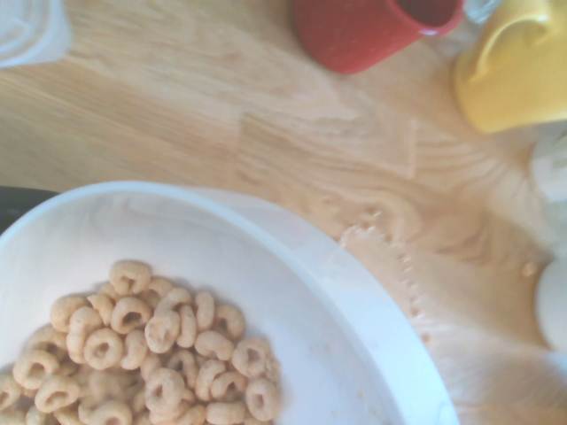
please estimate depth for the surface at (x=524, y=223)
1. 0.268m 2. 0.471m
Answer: 2
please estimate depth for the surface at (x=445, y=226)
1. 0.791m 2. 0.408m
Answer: 2
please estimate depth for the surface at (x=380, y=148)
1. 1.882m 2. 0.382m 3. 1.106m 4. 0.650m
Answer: 2
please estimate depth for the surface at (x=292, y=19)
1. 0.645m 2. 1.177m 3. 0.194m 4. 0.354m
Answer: 4
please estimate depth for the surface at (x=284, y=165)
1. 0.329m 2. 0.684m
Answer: 1
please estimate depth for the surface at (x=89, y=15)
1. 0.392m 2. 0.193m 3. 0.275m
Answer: 3
